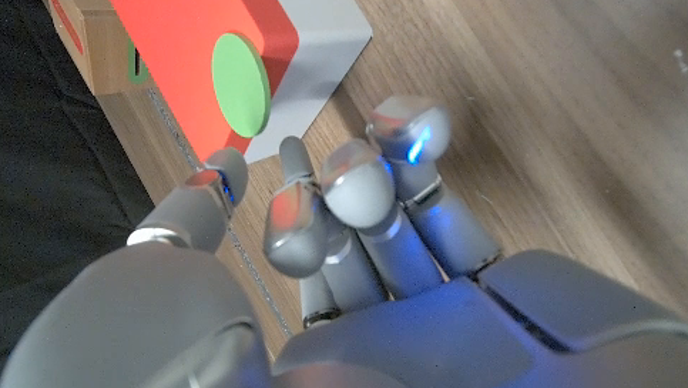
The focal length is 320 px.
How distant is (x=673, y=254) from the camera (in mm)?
138

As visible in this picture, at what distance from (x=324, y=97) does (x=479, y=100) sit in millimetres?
101

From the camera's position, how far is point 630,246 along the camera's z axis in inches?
5.75

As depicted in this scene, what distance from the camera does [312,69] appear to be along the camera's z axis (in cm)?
18.7

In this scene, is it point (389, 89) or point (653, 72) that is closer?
point (653, 72)

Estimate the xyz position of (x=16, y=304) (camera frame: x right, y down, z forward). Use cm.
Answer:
(-53.8, 16.6, 47.6)

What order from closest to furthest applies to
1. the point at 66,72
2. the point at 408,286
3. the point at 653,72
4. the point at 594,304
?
1. the point at 594,304
2. the point at 408,286
3. the point at 653,72
4. the point at 66,72

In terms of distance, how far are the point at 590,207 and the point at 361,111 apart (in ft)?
0.44

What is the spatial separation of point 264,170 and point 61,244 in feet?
1.62

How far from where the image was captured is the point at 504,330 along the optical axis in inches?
2.50

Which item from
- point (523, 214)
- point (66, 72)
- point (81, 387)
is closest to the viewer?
point (81, 387)

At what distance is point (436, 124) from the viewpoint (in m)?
0.08

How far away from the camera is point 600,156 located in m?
0.14

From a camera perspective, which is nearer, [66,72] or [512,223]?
[512,223]

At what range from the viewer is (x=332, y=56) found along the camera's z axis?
0.19 m

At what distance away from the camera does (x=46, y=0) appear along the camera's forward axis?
26.38 inches

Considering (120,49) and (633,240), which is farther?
(120,49)

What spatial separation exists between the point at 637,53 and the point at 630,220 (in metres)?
0.06

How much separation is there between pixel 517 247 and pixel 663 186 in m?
0.06

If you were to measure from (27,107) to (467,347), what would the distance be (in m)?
0.86

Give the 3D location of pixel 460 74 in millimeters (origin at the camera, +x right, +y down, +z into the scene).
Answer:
(59, -55, 172)

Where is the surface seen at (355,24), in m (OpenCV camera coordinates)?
(0.006, -0.087, 0.189)

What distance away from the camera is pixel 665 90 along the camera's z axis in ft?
0.42
